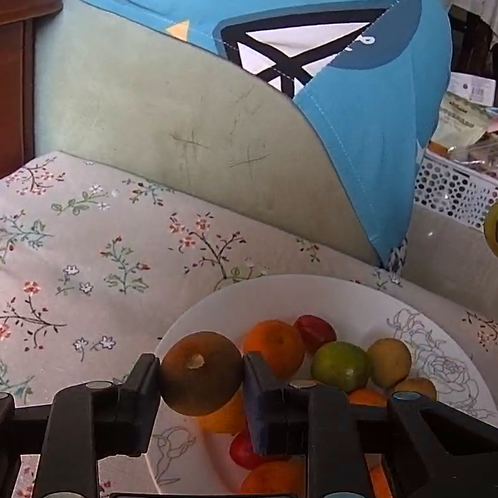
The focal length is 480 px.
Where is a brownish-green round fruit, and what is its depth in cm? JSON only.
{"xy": [202, 368], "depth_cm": 13.0}
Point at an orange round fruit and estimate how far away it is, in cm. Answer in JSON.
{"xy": [277, 339], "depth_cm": 24.3}
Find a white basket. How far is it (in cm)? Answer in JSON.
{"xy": [448, 189], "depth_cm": 110.1}
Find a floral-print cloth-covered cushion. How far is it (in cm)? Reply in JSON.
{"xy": [38, 284], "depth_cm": 28.7}
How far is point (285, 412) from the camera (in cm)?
10.1
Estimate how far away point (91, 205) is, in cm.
35.7
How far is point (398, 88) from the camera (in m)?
0.277
